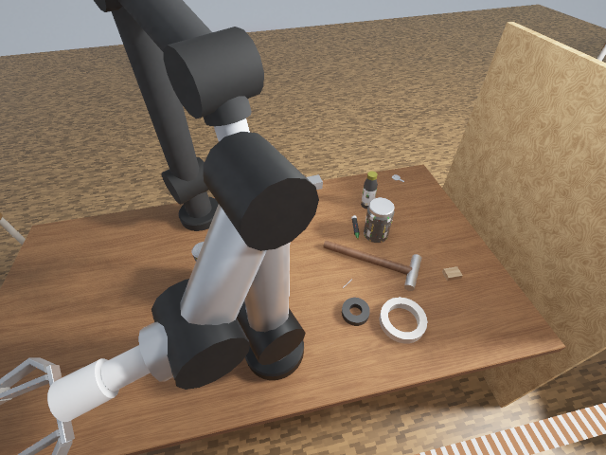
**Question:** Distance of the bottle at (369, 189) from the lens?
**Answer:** 100.8 cm.

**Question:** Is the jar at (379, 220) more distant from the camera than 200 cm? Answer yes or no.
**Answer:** No.

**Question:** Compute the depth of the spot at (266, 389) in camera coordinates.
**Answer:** 70.0 cm.

